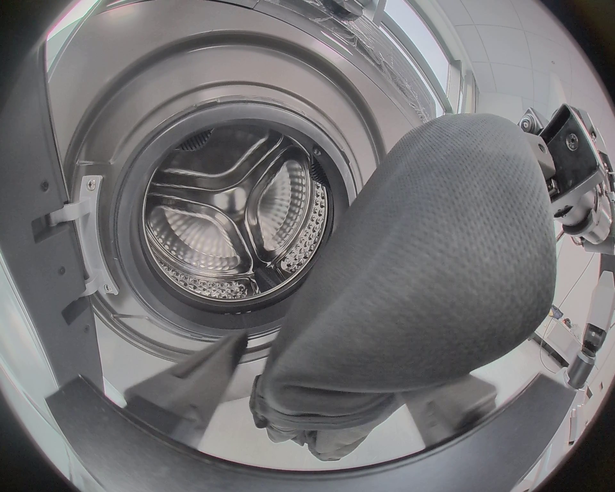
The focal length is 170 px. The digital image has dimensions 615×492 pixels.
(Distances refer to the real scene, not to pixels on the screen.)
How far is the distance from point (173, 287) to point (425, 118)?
51.6 cm

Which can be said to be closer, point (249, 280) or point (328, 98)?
point (328, 98)

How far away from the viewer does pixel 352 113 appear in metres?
0.170

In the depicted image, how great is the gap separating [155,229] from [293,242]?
40.9 cm

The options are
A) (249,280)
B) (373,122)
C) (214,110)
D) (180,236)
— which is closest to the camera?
(214,110)

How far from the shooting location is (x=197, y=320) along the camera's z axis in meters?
0.201

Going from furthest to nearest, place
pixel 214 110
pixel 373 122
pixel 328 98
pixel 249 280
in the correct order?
pixel 249 280 → pixel 373 122 → pixel 328 98 → pixel 214 110

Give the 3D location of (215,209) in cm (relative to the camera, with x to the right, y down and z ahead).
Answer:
(-23.4, -9.1, 38.9)

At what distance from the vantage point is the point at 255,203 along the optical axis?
43.5cm

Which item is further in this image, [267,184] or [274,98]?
[267,184]

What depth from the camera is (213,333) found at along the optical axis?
0.209m

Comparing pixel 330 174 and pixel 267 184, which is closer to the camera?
pixel 330 174

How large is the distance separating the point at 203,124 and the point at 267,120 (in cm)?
5.8

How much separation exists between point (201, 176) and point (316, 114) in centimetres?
32.8

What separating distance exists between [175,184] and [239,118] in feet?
1.077

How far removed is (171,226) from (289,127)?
0.408 m

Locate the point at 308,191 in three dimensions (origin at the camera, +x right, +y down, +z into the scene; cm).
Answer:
(0.6, -17.5, 52.0)

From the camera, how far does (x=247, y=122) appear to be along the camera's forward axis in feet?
0.442

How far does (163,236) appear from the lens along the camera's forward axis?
346 millimetres

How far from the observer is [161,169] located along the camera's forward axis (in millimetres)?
297

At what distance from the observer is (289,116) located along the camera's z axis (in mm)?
140

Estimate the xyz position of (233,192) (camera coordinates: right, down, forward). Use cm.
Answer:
(-18.6, -13.5, 39.3)

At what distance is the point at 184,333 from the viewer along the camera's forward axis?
0.182 meters
